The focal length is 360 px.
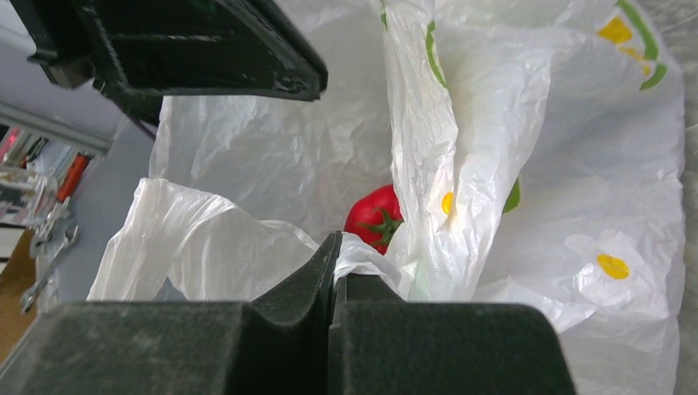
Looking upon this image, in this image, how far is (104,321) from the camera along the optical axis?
3.2 centimetres

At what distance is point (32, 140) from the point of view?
0.967 meters

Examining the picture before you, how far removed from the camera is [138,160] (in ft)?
2.001

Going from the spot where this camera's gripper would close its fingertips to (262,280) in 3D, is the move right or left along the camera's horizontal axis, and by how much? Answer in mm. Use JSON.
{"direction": "left", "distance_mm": 43}

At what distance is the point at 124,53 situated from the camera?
143 mm

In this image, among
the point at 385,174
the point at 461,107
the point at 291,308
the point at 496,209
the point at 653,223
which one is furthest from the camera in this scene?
the point at 385,174

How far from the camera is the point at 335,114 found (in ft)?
0.953

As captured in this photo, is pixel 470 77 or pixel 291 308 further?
pixel 470 77

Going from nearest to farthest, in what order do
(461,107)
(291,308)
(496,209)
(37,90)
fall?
1. (291,308)
2. (496,209)
3. (461,107)
4. (37,90)

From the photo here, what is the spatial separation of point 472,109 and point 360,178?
152 mm

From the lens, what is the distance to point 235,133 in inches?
9.91

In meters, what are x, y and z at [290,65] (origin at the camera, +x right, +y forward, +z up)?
(-0.026, 0.140, 0.051)

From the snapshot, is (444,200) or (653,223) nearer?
(444,200)

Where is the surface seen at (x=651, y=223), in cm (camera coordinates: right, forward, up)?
(17.1, 20.4, -1.6)

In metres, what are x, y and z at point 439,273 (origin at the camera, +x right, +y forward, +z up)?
(0.031, 0.133, -0.029)

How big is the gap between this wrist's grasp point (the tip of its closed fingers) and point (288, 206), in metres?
0.139

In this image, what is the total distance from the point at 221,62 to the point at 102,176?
26.78 inches

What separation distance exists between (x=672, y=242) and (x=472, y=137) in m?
0.148

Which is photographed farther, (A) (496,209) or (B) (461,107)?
(B) (461,107)

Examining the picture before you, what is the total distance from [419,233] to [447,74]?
3.26 inches

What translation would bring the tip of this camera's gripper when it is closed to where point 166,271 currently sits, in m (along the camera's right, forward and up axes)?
(-0.082, 0.016, -0.016)

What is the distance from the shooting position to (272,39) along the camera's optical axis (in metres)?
0.135

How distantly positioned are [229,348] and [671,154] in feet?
0.906

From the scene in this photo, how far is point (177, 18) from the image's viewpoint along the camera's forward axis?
13.4cm

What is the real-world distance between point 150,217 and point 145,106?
273 millimetres

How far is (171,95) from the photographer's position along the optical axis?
157mm

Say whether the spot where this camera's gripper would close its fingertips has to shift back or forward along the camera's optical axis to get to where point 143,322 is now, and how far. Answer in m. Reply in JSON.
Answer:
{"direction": "back", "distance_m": 0.117}
